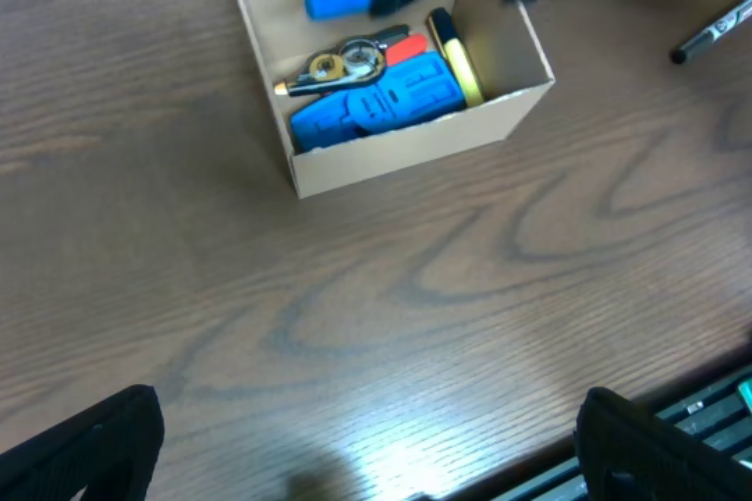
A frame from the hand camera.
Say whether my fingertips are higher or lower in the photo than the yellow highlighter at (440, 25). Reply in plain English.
The fingertips are lower in the photo.
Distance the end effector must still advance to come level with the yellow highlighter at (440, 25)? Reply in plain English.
The axial distance from the jaws to the yellow highlighter at (440, 25) is 37.7 centimetres.
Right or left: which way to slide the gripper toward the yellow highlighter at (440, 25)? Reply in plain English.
The lateral correction needed for the yellow highlighter at (440, 25) is to the right.
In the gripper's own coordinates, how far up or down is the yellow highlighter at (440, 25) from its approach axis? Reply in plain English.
The TCP, moving up or down in the end effector's frame to center on the yellow highlighter at (440, 25), needs to go 7.6 centimetres up.
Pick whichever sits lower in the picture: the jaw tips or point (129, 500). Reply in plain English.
In the picture, point (129, 500) appears lower than the jaw tips.
